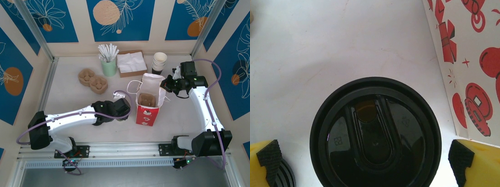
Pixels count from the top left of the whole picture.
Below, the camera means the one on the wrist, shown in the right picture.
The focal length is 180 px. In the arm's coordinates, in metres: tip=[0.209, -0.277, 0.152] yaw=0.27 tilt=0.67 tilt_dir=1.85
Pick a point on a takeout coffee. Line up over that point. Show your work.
Takeout coffee: pixel (375, 137)
Where the gripper would land: (363, 144)
Gap right in the picture ≈ 0.007 m
Gap up in the picture ≈ 0.004 m
Picture right, in the arm's axes = (cos(yaw), sin(yaw)) = (cos(0.27), sin(0.27)) = (0.964, 0.267)
Picture up, in the arm's axes = (-sin(yaw), cos(yaw)) = (-0.267, 0.964)
Move = gap right × picture right + gap up × picture up = 0.007 × (0.964, 0.267) + 0.004 × (-0.267, 0.964) = (0.006, 0.006) m
Target = tip + move = (0.209, -0.277) + (0.006, 0.006) = (0.215, -0.271) m
Distance to move = √(0.006² + 0.006²) = 0.008 m
Lined up to begin with (within 0.02 m)? 0.008 < 0.02, so yes
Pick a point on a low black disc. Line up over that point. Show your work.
Low black disc: pixel (285, 180)
Where the gripper would land: (363, 144)
Gap right in the picture ≈ -0.085 m
Gap up in the picture ≈ -0.046 m
Picture right, in the arm's axes = (cos(yaw), sin(yaw)) = (cos(0.27), sin(0.27)) = (0.964, 0.267)
Picture up, in the arm's axes = (-sin(yaw), cos(yaw)) = (-0.267, 0.964)
Move = gap right × picture right + gap up × picture up = -0.085 × (0.964, 0.267) + (-0.046) × (-0.267, 0.964) = (-0.070, -0.067) m
Target = tip + move = (0.209, -0.277) + (-0.070, -0.067) = (0.139, -0.344) m
Distance to move = √((-0.070)² + (-0.067)²) = 0.097 m
Lined up to begin with (within 0.02 m)? 0.097 ≥ 0.02, so no
